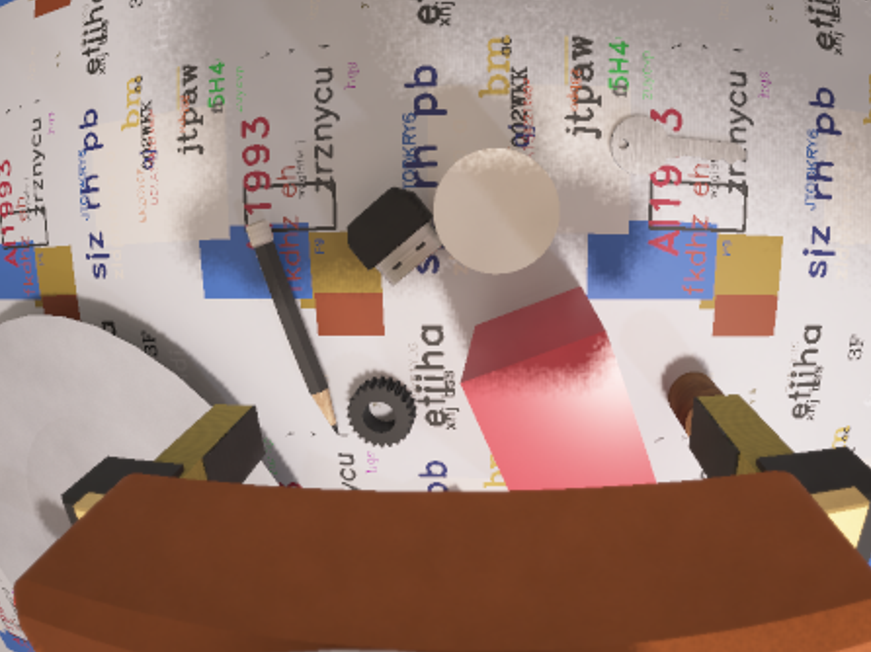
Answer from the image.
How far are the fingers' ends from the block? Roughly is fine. 32 millimetres
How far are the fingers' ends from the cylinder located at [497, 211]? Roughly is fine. 54 millimetres
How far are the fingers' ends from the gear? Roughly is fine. 99 millimetres
